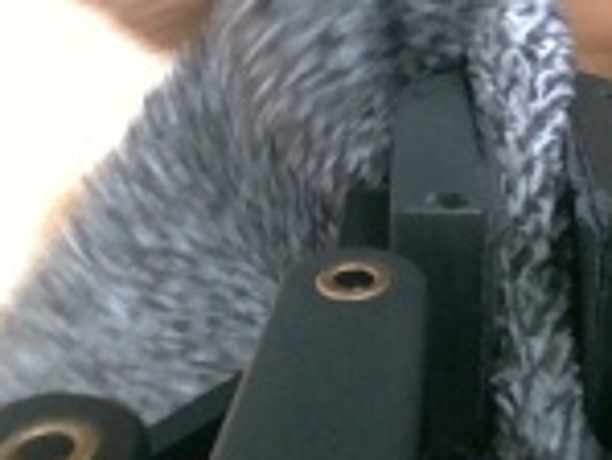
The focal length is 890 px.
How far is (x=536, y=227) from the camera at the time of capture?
9.2 cm

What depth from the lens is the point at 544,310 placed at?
0.090m

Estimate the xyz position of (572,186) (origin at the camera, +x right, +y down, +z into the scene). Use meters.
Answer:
(0.028, -0.004, 0.091)

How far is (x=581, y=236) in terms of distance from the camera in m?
0.087

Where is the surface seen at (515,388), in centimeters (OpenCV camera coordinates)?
(2.1, 1.6, 8.9)

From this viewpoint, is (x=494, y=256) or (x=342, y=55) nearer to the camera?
(x=494, y=256)

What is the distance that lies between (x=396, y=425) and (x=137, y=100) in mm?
173

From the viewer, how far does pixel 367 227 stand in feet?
0.309

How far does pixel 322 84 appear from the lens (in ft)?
0.394

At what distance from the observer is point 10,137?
0.211 metres

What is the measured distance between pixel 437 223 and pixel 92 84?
155 mm

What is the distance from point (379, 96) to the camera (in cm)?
11.7

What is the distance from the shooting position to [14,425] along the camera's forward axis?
0.068 metres

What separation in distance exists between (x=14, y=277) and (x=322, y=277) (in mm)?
140

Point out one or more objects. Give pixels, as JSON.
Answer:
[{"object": "grey sock", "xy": [281, 203]}]

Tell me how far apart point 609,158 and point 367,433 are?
0.044 metres

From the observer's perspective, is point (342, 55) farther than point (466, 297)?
Yes
